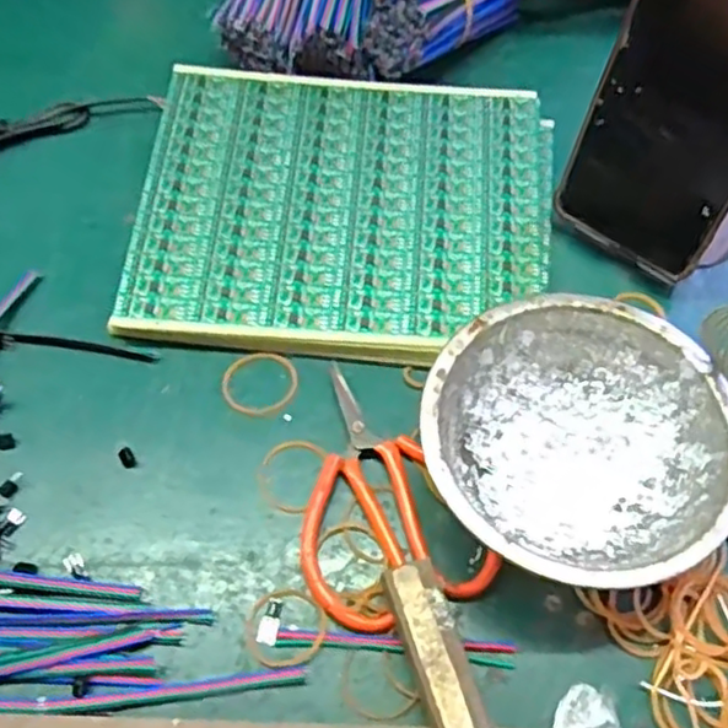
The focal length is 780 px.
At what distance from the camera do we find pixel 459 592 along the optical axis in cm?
30.3

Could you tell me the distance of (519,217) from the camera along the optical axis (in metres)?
0.39

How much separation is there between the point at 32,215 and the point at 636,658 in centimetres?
34.8

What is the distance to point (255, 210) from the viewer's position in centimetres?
39.3

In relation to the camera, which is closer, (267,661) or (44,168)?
(267,661)

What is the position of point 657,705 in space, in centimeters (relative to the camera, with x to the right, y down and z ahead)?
(11.4, 13.2, 28.2)

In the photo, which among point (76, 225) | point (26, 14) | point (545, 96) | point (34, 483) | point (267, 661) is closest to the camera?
point (267, 661)

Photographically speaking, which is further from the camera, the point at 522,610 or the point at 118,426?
the point at 118,426

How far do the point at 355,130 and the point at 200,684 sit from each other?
0.28m

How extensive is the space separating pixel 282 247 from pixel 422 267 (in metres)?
0.07

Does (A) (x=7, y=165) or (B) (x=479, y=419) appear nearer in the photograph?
(B) (x=479, y=419)

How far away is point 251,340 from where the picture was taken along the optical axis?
14.30 inches

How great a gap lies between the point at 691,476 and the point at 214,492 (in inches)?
7.93

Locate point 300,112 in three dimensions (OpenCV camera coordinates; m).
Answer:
(-0.032, -0.130, 0.430)

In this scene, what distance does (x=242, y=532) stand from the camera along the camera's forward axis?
32.4 centimetres

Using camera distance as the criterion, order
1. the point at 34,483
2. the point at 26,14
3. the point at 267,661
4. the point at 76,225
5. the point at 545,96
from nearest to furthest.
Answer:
the point at 267,661, the point at 34,483, the point at 76,225, the point at 545,96, the point at 26,14

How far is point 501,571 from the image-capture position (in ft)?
1.03

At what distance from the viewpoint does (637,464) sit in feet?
1.09

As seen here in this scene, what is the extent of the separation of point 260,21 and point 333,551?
28.4cm

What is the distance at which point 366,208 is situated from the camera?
0.40 meters

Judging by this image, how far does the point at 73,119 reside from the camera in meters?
0.44

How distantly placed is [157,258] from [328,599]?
0.18 m

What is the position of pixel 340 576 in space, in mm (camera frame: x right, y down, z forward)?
(-9, 87, 312)
